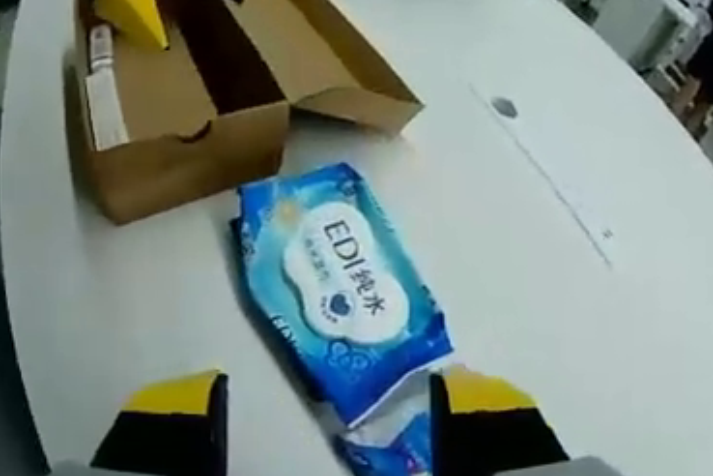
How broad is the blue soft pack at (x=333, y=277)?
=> Measured across, the blue soft pack at (x=333, y=277) comes to 11.0 centimeters.
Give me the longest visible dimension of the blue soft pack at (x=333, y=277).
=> End to end, the blue soft pack at (x=333, y=277) spans about 17.3 centimeters.
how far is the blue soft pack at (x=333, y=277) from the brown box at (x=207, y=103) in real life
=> The actual distance between the brown box at (x=207, y=103) and the blue soft pack at (x=333, y=277) is close to 23.5 centimeters.
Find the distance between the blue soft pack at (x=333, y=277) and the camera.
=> Looking through the camera, the blue soft pack at (x=333, y=277) is about 28.5 centimeters away.
